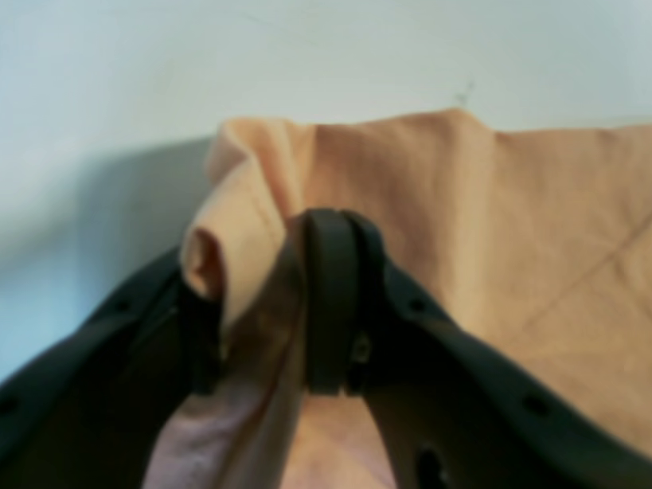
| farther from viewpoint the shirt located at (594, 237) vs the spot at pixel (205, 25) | shirt located at (594, 237) |
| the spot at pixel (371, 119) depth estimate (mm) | 150 |
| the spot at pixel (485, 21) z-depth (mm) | 176 |
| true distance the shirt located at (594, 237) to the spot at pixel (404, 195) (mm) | 82 |
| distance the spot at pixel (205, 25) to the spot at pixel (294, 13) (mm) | 31 |
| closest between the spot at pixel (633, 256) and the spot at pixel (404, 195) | spot at pixel (404, 195) |
